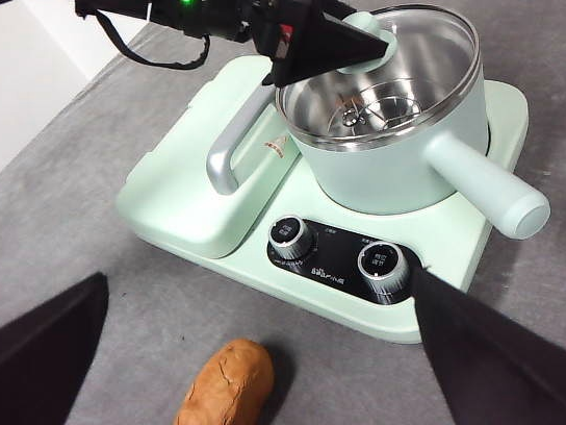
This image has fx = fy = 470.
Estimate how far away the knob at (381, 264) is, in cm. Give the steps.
True size ≈ 3.9 cm
Opposite edges: (370, 243), (397, 291)
Size in the image = sqrt((397 - 370)^2 + (291 - 243)^2) = 55 px
Depth = focal length * true size / size in the image = 470 * 3.9 / 55 = 33.3 cm
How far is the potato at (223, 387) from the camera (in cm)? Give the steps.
True size ≈ 5.4 cm
Opposite edges: (198, 375), (261, 405)
Size in the image = sqrt((261 - 198)^2 + (405 - 375)^2) = 70 px
Depth = focal length * true size / size in the image = 470 * 5.4 / 70 = 36.3 cm
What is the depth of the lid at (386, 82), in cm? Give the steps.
True size ≈ 15.2 cm
Opposite edges: (311, 144), (464, 18)
Size in the image = sqrt((464 - 311)^2 + (144 - 18)^2) = 198 px
Depth = focal length * true size / size in the image = 470 * 15.2 / 198 = 36.1 cm
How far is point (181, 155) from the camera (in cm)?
50.5
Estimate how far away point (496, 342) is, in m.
0.085
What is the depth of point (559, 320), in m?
0.336
